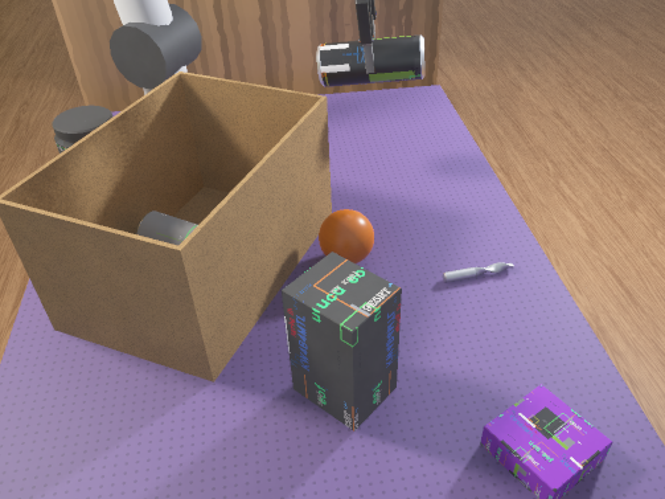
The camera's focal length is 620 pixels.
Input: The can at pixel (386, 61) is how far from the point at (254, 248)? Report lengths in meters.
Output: 0.303 meters
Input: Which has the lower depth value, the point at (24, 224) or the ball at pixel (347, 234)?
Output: the point at (24, 224)
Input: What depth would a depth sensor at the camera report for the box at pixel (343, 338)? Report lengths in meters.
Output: 0.497 meters
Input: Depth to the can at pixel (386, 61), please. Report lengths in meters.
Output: 0.769 meters
